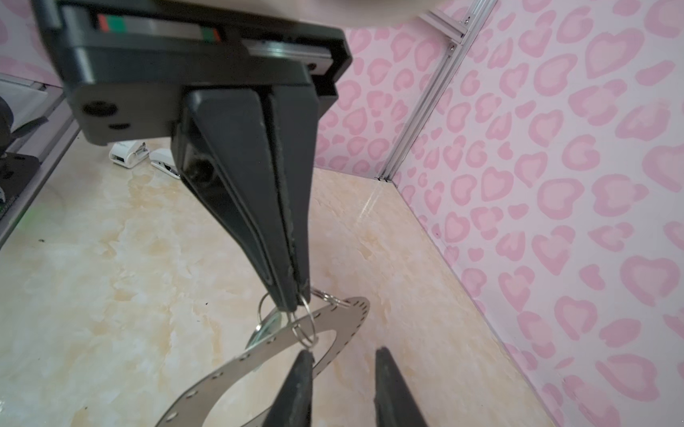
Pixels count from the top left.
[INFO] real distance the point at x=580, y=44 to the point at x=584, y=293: 40.9 cm
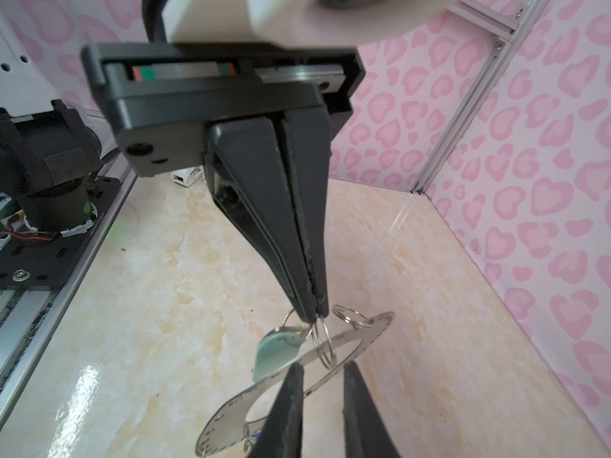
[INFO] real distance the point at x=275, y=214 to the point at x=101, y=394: 29.3 cm
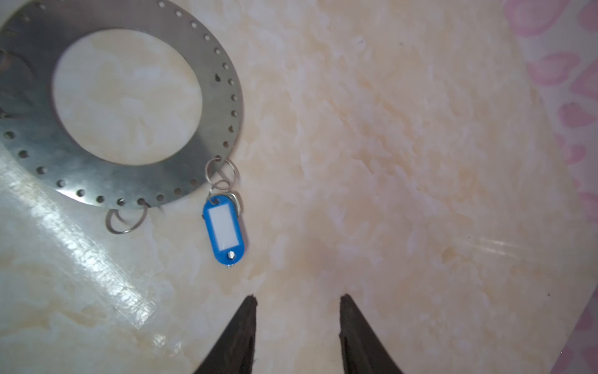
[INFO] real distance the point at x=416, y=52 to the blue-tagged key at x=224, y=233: 24.9 cm
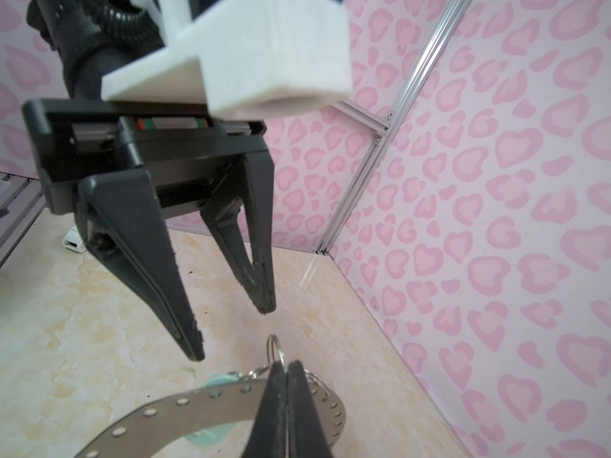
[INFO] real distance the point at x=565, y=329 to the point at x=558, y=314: 2.0 cm
